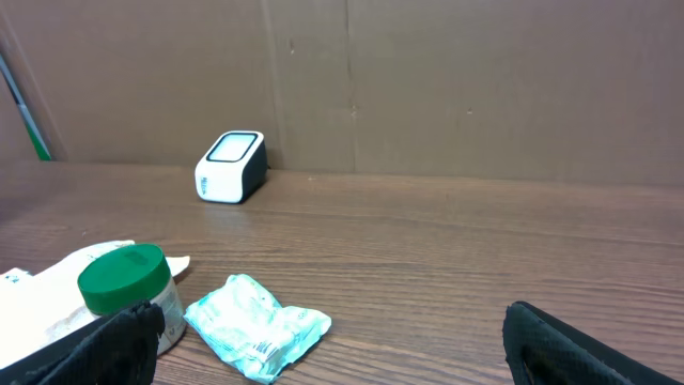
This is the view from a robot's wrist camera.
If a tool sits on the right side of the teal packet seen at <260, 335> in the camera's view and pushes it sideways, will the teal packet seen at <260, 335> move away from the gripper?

Yes

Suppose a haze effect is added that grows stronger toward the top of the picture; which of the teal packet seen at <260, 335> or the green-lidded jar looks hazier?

The green-lidded jar

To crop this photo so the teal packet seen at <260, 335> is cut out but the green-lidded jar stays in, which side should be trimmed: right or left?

Right

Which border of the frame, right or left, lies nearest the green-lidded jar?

Left

